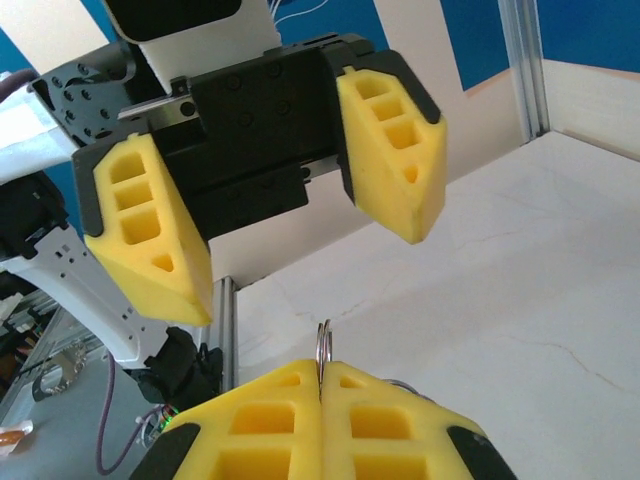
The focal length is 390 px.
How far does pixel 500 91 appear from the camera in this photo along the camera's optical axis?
0.77 m

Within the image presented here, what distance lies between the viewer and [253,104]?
0.15 meters

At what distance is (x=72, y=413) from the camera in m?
0.73

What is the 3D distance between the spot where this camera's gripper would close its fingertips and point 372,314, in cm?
51.2

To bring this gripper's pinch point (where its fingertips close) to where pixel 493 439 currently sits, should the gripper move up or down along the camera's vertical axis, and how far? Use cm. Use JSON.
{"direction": "down", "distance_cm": 16.7}

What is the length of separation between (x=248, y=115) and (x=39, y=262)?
36.5cm

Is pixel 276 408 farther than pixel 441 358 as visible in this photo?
No

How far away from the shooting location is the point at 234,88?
0.482 feet

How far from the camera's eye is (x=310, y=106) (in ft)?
0.53

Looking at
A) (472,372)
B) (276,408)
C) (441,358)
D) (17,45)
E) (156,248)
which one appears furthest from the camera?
(17,45)

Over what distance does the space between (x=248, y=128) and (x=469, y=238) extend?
0.55 meters

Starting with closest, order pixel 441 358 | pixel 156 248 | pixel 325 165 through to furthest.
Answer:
pixel 156 248, pixel 325 165, pixel 441 358

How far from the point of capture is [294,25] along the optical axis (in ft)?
2.12

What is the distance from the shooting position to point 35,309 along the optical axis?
46.11 inches

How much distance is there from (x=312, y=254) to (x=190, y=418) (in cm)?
72.6

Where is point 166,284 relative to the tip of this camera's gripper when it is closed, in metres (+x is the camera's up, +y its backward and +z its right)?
(0.022, -0.006, -0.040)

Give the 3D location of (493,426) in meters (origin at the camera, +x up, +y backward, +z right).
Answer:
(-0.192, -0.401, 0.180)

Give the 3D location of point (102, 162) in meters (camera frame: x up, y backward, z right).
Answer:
(0.024, -0.123, -0.068)

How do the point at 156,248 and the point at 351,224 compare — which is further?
the point at 351,224

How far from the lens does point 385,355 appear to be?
52.6 centimetres

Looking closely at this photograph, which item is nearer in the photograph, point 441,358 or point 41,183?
point 41,183

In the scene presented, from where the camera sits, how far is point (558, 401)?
1.290 feet

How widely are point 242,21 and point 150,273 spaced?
0.10 metres

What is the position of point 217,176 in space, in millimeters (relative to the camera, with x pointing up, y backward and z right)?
(27, -165, -42)

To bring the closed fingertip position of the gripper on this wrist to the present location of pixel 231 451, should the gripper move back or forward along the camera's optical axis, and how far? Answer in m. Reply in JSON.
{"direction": "back", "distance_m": 0.036}

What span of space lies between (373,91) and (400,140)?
2.5 centimetres

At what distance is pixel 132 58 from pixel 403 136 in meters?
0.17
